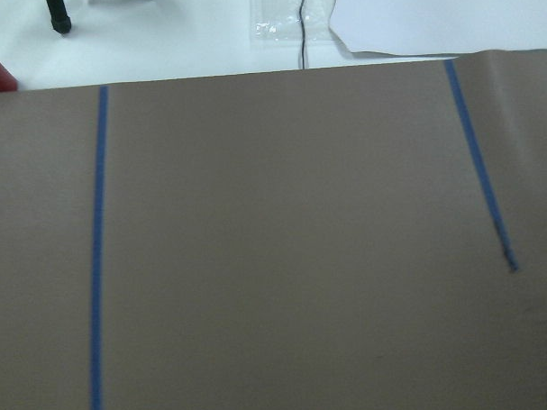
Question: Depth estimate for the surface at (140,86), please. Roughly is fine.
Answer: 50 centimetres

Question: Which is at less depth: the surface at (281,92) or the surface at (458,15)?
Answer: the surface at (281,92)

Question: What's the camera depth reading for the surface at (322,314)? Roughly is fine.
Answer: 41 centimetres

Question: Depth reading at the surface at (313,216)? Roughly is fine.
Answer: 43 centimetres

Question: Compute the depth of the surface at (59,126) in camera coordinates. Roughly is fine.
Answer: 51 centimetres

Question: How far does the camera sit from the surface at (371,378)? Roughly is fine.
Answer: 39 centimetres

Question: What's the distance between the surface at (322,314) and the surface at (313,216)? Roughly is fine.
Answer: 10 centimetres

